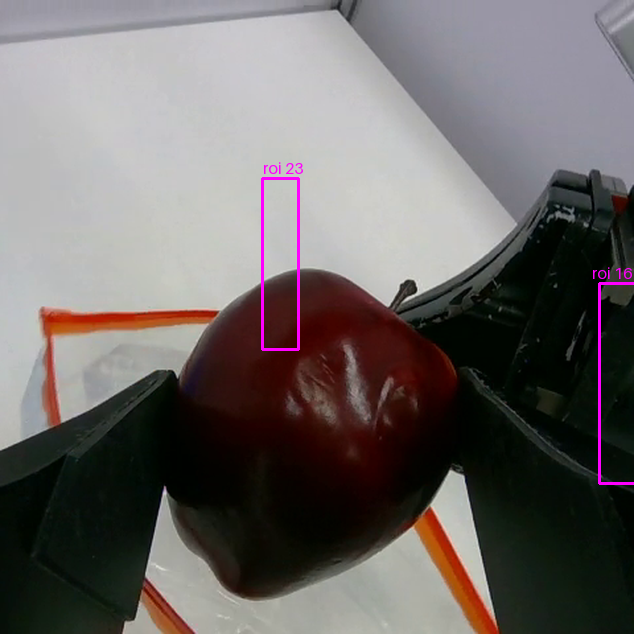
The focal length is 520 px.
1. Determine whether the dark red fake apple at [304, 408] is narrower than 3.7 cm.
No
